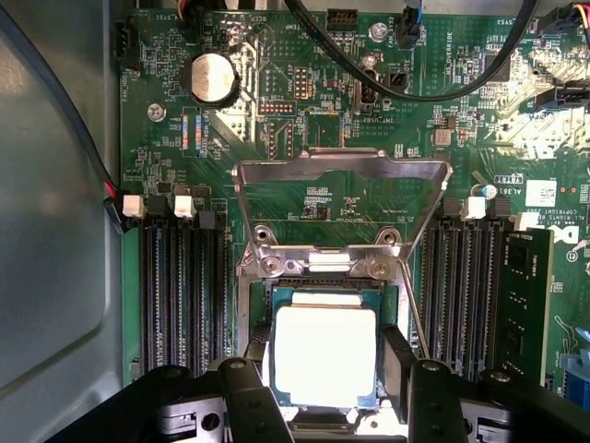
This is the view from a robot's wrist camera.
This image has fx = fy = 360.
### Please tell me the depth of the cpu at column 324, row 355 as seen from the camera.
14.1 centimeters

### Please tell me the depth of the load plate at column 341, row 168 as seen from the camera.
9.9 centimeters

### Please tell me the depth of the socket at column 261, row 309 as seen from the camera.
16.1 centimeters

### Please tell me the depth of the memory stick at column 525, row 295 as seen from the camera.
13.9 centimeters

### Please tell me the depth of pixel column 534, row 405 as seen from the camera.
8.1 centimeters

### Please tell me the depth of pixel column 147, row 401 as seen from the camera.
8.3 centimeters

